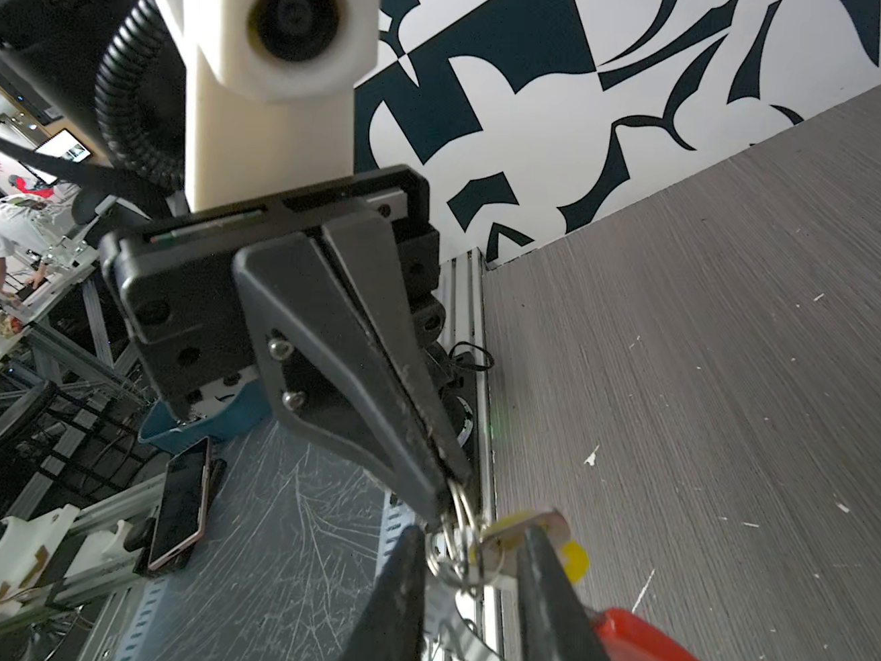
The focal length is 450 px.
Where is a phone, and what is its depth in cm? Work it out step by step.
Position in the image: (182, 508)
Opposite edges: (174, 556), (195, 443)
Span in the image = sqrt((195 - 174)^2 + (556 - 443)^2) = 115 px
Physical span ≈ 15.7 cm
Distance = focal length * physical span / span in the image = 450 * 15.7 / 115 = 61.4 cm
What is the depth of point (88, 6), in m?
0.140
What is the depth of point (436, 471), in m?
0.103
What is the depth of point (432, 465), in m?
0.103
